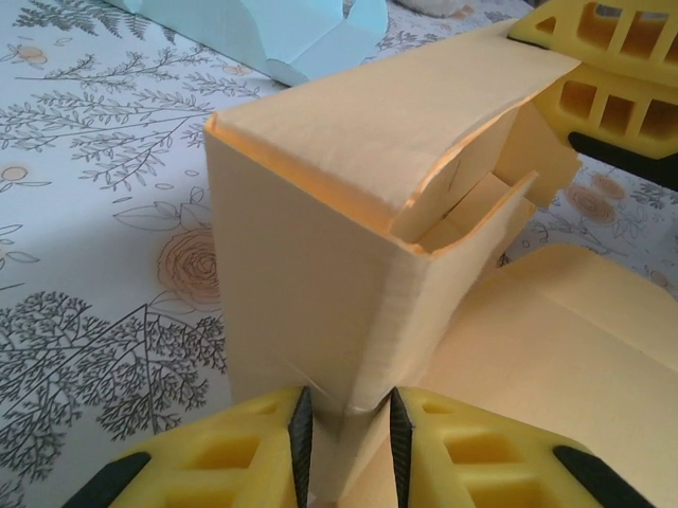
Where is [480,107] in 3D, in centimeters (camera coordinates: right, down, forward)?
(2.6, -2.8, 7.8)

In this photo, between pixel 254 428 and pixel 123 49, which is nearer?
pixel 254 428

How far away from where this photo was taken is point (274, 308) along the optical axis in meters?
0.082

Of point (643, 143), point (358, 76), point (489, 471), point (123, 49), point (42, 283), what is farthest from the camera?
point (123, 49)

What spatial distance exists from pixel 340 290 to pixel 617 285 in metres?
0.215

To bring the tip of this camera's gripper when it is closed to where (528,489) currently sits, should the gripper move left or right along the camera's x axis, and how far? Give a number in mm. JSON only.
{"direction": "right", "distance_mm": 25}

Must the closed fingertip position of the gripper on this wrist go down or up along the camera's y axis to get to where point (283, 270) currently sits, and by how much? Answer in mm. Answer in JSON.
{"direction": "up", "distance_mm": 31}

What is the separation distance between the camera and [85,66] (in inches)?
8.83

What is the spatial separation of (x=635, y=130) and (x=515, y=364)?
102mm

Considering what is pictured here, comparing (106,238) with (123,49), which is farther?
(123,49)

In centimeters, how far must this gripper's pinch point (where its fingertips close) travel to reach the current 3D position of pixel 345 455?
1.5

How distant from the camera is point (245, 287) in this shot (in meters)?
0.086

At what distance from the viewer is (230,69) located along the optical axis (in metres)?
0.263

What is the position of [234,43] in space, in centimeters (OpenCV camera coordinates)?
(-6.9, -13.5, 26.3)

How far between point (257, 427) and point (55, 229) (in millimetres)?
136

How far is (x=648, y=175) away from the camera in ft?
0.383

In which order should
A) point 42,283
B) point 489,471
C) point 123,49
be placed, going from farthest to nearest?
point 123,49
point 42,283
point 489,471

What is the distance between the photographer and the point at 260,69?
27.0 cm

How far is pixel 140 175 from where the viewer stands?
0.615 ft

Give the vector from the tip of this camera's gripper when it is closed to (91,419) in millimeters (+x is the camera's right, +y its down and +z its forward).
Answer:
(-77, 15, 29)

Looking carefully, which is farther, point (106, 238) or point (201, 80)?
point (201, 80)

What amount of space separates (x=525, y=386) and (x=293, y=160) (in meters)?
0.151

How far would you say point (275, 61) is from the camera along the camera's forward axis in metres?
0.257

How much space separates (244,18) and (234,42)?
0.064 ft

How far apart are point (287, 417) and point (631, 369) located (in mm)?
178

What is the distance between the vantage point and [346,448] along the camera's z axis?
0.316 ft

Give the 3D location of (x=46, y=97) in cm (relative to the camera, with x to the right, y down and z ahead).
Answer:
(-14.6, -7.7, 20.1)
